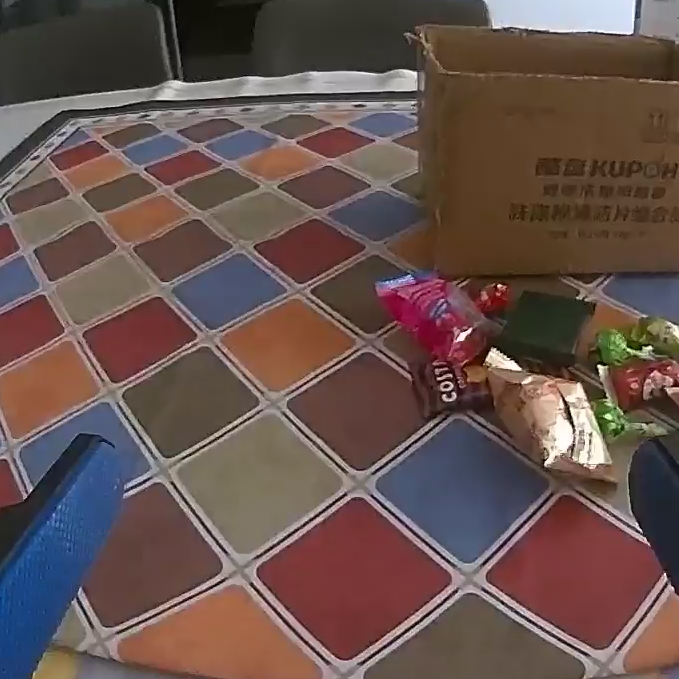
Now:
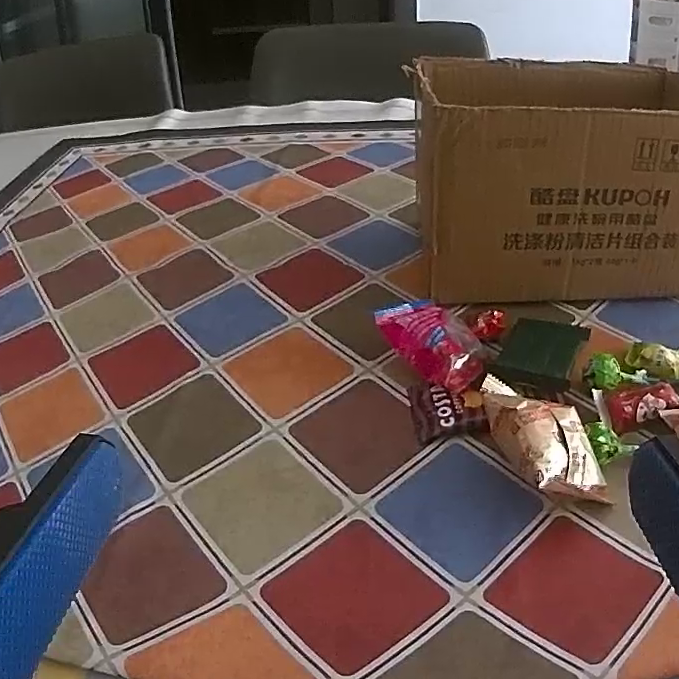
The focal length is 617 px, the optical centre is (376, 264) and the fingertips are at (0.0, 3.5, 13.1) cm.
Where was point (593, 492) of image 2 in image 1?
[599, 471]
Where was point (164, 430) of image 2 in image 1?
[160, 405]
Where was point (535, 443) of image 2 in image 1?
[541, 420]
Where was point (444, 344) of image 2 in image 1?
[447, 317]
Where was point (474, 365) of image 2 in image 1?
[478, 339]
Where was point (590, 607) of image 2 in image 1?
[596, 590]
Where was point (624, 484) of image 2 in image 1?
[626, 474]
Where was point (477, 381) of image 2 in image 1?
[481, 355]
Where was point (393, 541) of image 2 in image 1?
[394, 520]
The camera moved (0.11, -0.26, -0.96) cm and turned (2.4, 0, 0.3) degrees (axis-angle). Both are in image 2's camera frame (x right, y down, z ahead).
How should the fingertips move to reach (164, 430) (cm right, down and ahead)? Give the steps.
In image 1: (160, 405)
Lens distortion: too large to triangulate
Depth ~ 35.1 cm
Right of the camera ~ -12.9 cm
Down from the camera ~ 10.1 cm
From the fingertips = (right, down, depth) - fingertips = (-12.9, 10.1, 35.1) - (0.0, 3.5, 13.1) = (-12.9, 6.6, 22.0) cm
Is that point where the fingertips would close? no
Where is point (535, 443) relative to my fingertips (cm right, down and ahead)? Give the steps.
In image 1: (541, 420)
Lens distortion: small
Corrected for the turn = (541, 420) rotated by (-2.4, 0, -0.3) degrees = (544, 447)
Parallax in x = 544 - 535 = 9 px, too small to triangulate
Depth ~ 28.0 cm
Right of the camera ~ 7.7 cm
Down from the camera ~ 8.6 cm
From the fingertips = (right, down, depth) - fingertips = (7.7, 8.6, 28.0) - (0.0, 3.5, 13.1) = (7.7, 5.1, 14.9) cm
Is that point where the fingertips would close? no
